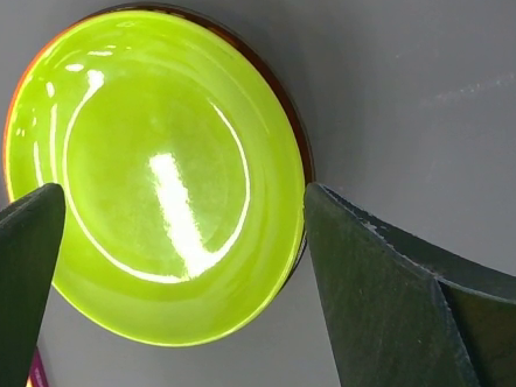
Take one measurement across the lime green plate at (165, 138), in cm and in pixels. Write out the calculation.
Actual size: about 15.0 cm
Edges: (82, 22), (235, 329)
Size in pixels = sqrt((235 - 82)^2 + (329 - 22)^2) = 343 px
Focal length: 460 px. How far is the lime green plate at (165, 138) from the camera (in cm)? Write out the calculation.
Depth = focal length * actual size / size in pixels = 460 * 15.0 / 343 = 20.1 cm
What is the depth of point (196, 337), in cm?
20.3
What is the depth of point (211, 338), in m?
0.199
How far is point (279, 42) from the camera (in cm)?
20.1
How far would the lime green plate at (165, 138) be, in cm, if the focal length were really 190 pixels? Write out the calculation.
Depth = focal length * actual size / size in pixels = 190 * 15.0 / 343 = 8.3 cm
